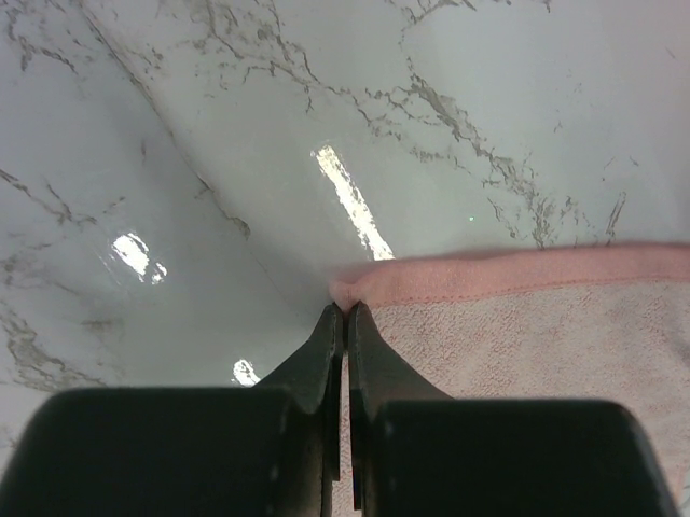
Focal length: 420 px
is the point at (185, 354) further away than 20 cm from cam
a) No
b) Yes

a

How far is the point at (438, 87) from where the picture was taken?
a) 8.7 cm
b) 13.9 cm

b

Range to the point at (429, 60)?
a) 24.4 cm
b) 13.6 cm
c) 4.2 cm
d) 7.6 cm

b

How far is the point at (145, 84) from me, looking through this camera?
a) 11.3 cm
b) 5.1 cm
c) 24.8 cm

a

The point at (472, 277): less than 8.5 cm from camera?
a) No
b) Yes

a

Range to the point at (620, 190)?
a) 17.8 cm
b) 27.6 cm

a

